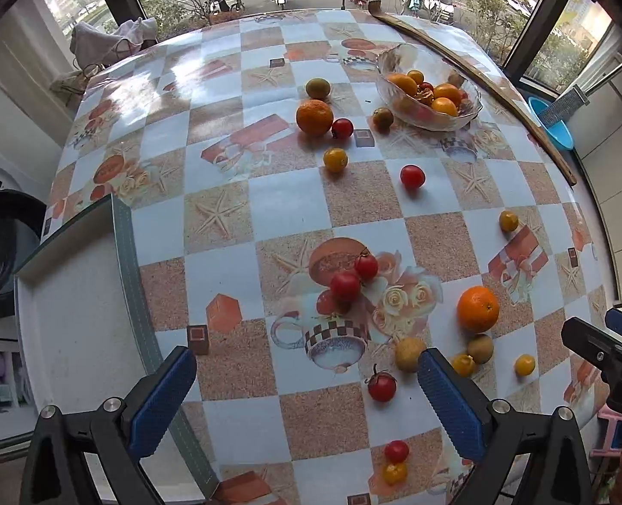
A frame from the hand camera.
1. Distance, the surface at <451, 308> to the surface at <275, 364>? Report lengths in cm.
15.6 centimeters
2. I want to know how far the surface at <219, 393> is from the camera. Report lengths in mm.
186 millimeters
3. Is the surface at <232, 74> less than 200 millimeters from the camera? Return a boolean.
False
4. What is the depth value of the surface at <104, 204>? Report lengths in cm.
20.5 centimeters
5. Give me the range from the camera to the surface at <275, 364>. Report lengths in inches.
7.6 inches
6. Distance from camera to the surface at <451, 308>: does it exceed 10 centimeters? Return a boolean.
True
